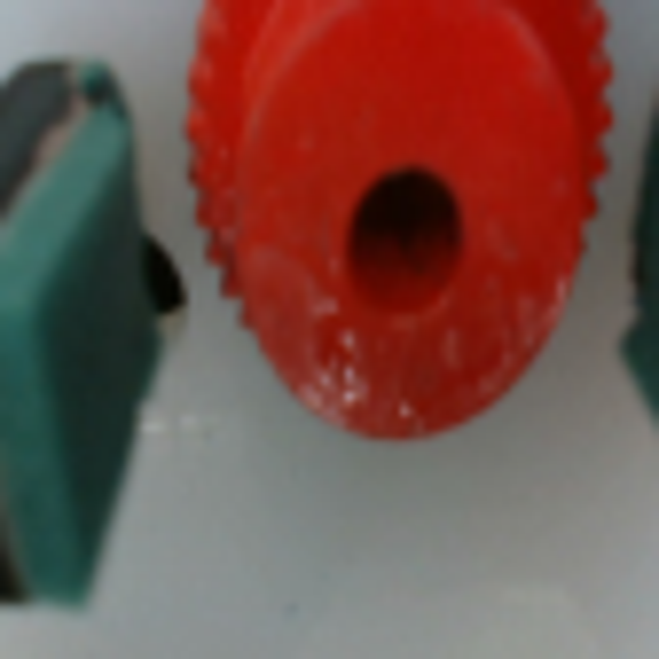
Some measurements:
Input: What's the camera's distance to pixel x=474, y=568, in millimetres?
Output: 379 millimetres
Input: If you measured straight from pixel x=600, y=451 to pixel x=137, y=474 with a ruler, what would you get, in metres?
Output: 0.294 metres
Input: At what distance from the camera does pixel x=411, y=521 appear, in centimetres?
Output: 36.6 centimetres
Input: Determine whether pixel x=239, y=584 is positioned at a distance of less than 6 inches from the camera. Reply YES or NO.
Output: NO
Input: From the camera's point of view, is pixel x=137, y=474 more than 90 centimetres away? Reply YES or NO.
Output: NO
